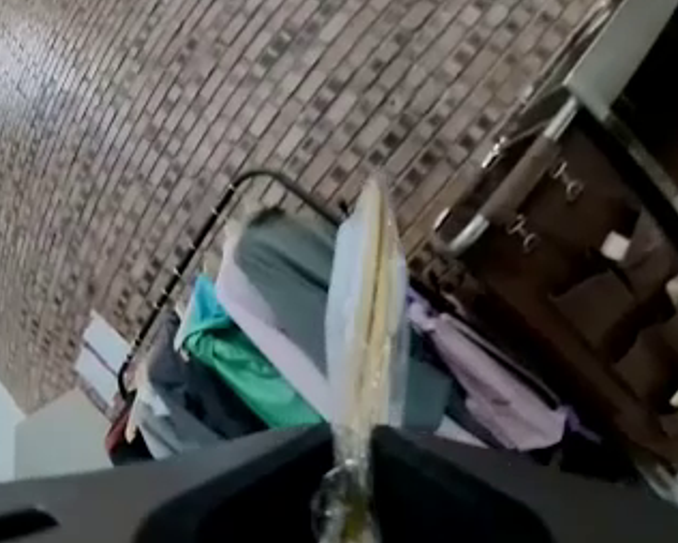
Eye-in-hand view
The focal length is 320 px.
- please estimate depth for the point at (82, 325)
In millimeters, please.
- 1367 mm
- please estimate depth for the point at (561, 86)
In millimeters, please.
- 374 mm
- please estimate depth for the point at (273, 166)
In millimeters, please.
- 1002 mm
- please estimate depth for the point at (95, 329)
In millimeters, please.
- 1349 mm
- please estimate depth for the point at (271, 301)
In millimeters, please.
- 597 mm
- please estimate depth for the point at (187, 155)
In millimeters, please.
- 1051 mm
